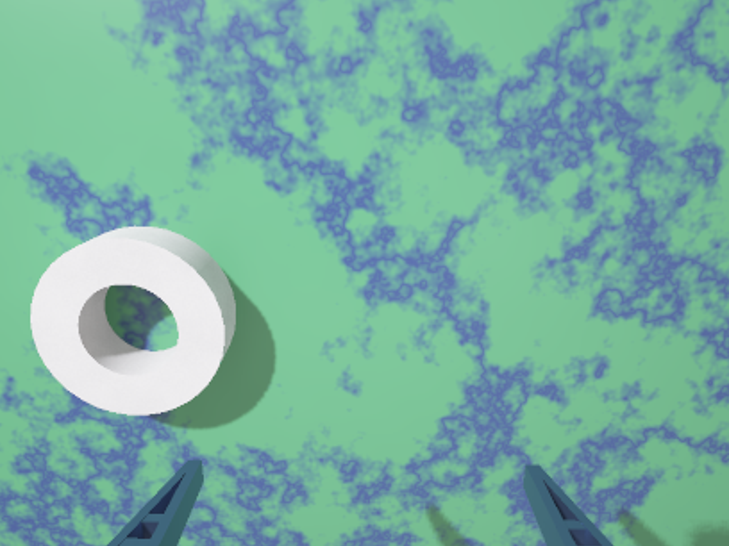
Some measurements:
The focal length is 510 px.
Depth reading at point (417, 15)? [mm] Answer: 159
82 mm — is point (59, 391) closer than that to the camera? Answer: No
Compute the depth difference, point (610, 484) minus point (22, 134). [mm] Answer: 47
